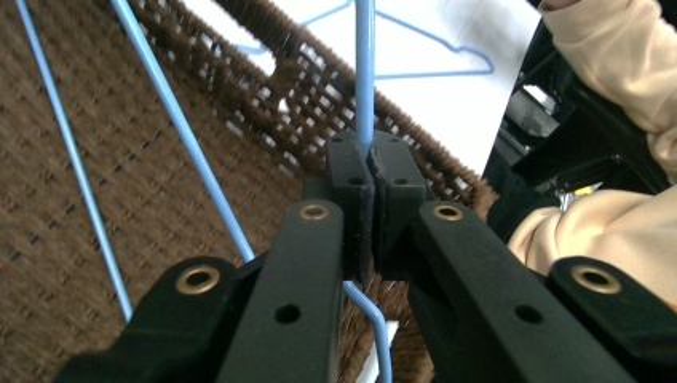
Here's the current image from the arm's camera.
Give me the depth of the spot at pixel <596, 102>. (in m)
0.486
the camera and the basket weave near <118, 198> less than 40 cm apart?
yep
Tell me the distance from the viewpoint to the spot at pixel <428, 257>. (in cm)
7.4
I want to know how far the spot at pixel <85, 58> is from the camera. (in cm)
24.3
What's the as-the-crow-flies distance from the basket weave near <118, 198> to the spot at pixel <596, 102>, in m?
0.586
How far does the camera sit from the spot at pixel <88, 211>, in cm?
21.4
